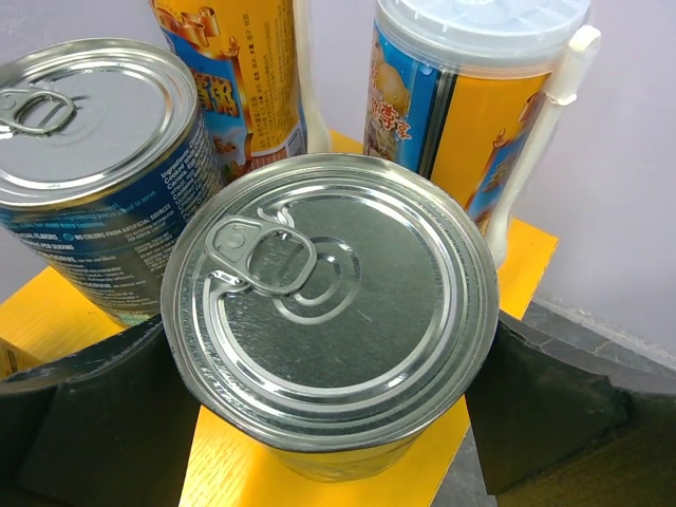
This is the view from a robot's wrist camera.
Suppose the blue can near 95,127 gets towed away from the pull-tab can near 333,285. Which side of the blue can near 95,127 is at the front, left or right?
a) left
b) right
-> a)
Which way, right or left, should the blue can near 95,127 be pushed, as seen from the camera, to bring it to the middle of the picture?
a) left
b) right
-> b)
